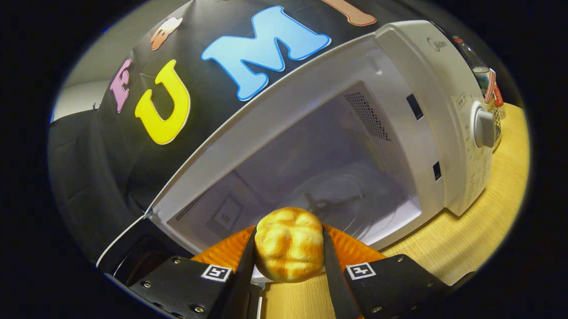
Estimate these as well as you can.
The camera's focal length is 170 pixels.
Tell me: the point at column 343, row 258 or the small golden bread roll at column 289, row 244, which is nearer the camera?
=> The point at column 343, row 258 is nearer.
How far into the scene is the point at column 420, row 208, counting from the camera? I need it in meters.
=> That's 0.123 meters.
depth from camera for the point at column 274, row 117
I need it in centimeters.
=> Estimated at 10.5 centimeters.
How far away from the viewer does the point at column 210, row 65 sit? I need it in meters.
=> Maybe 0.410 meters.
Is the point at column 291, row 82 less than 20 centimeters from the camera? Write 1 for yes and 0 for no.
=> 1
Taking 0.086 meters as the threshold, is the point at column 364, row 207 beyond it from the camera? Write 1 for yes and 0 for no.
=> 1
